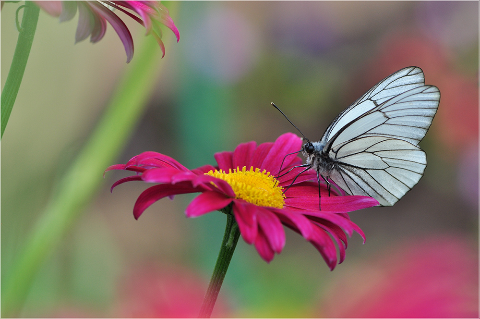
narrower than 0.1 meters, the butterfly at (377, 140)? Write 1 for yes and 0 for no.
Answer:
1
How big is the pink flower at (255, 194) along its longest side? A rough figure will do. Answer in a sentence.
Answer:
The real-world length of the pink flower at (255, 194) comes to approximately 0.06 meters.
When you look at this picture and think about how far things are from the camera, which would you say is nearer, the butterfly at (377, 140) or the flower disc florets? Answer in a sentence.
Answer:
Checking the butterfly at (377, 140) against the flower disc florets, the one with less depth is the flower disc florets.
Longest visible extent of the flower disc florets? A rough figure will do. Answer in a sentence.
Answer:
The longest measurement of the flower disc florets is around 0.02 meters.
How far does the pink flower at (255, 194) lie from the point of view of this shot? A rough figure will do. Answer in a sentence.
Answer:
Judging by eye, the pink flower at (255, 194) is 0.14 meters from the camera.
